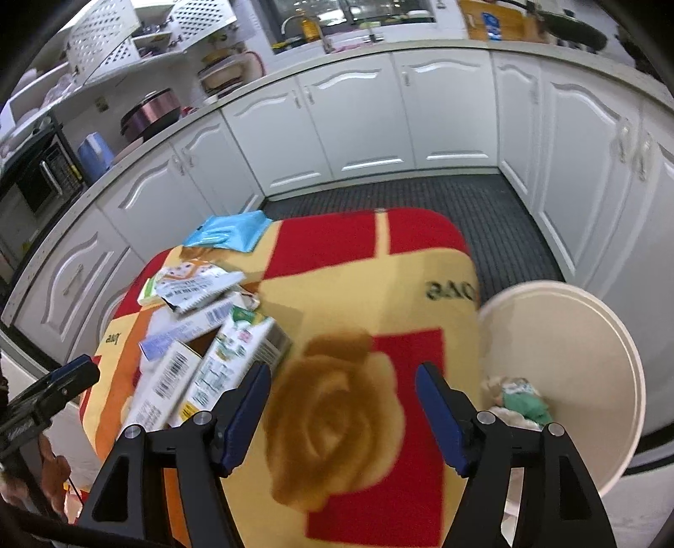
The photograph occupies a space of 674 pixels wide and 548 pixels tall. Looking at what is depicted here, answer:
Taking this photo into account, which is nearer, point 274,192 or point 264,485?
point 264,485

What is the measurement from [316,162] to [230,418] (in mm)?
1431

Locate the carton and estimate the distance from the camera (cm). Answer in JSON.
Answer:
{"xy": [236, 358], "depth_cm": 17.6}

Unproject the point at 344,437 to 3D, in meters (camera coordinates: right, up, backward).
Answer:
(0.004, -0.092, -0.157)

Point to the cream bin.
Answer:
(623, 337)

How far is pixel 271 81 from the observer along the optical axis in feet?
2.886

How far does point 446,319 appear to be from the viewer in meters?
0.187

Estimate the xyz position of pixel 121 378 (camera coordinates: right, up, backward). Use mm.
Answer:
(-307, -111, -259)

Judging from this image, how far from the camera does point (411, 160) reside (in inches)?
46.37

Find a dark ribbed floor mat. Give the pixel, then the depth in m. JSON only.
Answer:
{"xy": [421, 194], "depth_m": 1.153}

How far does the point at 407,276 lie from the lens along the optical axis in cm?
22.1

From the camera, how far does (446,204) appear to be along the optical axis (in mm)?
1061

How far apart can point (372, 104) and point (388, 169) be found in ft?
1.231

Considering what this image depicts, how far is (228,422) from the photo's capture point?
0.236 ft

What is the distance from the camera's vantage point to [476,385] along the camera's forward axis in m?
0.156

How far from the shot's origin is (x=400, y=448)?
0.467 feet

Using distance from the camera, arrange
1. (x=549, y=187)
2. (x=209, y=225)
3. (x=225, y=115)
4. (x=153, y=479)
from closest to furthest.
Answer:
(x=153, y=479) → (x=209, y=225) → (x=549, y=187) → (x=225, y=115)

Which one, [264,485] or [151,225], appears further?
[151,225]

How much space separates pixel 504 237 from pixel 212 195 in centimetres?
128.2

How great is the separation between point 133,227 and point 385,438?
3.123 ft
